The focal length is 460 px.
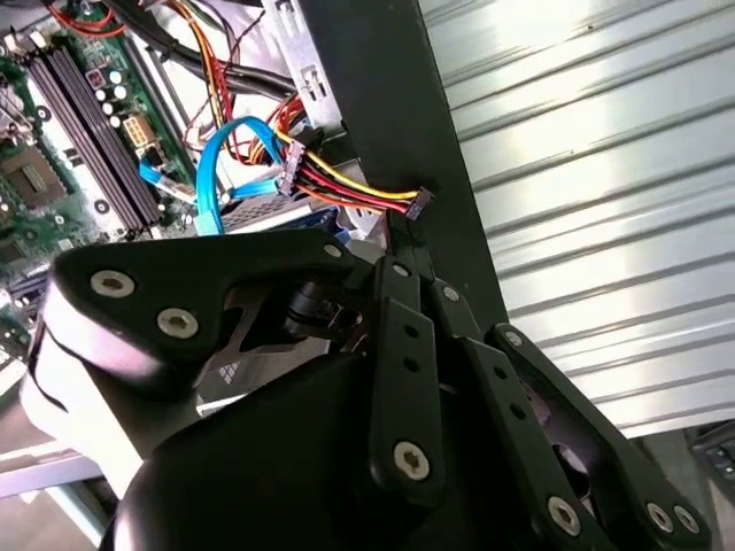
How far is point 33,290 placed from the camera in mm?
400

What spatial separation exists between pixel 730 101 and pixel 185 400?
1.265 ft

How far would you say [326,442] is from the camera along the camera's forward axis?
0.070m

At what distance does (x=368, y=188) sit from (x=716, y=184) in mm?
310

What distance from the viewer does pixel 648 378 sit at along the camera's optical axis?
1.356 ft

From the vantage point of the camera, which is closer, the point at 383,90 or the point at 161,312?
the point at 161,312

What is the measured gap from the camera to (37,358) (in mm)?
78

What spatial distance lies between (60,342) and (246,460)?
0.121ft

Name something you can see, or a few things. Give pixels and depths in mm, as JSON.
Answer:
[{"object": "wired plug", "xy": [417, 208], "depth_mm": 158}]

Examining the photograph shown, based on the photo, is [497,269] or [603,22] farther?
[497,269]

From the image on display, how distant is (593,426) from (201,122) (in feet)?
1.021

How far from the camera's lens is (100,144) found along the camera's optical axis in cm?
33.2

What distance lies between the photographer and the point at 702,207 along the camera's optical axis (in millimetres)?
340

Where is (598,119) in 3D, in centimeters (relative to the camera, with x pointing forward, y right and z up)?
(31.7, 16.4, 10.8)

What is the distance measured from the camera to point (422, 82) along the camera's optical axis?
15.5 centimetres

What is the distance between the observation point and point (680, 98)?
1.004ft

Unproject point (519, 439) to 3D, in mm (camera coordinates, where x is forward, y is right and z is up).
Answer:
(76, 26, -28)

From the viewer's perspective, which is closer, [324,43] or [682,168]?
[324,43]
